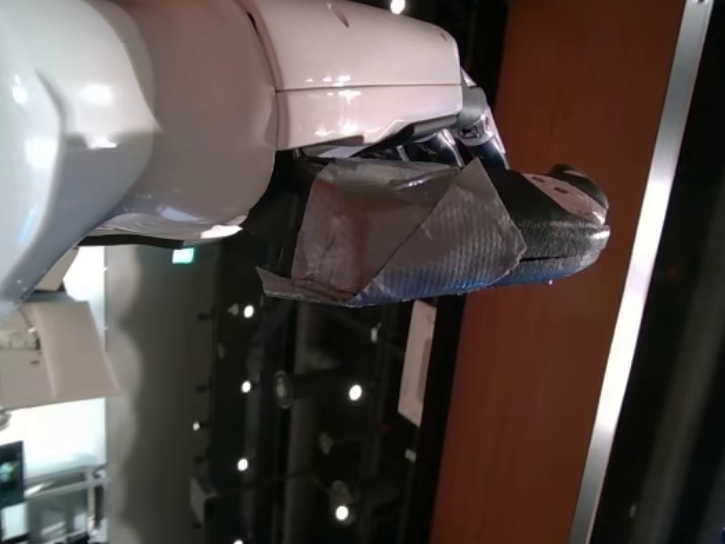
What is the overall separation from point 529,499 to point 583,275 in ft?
1.03

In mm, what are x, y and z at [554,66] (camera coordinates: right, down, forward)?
(242, -259, 679)

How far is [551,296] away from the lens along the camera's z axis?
26.94 inches

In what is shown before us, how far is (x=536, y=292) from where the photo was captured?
708 mm

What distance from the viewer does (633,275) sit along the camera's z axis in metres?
0.59

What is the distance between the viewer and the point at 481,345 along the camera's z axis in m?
0.80

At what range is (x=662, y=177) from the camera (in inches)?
22.34

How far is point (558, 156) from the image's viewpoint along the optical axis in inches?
26.61

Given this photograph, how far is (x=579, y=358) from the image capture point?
2.125 ft

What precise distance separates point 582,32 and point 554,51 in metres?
0.04

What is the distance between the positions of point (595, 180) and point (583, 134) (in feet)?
0.19

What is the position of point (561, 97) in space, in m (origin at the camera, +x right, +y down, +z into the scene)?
(0.248, -0.218, 0.671)

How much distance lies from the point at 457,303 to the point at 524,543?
347 mm

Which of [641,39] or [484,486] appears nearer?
[641,39]

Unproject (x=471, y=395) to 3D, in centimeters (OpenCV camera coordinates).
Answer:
(16.4, 18.6, 81.1)

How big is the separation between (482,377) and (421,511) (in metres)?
0.27

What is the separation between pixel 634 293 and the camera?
23.43 inches

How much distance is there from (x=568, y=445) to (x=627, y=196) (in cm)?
31.2

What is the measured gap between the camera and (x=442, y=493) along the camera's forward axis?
868 mm
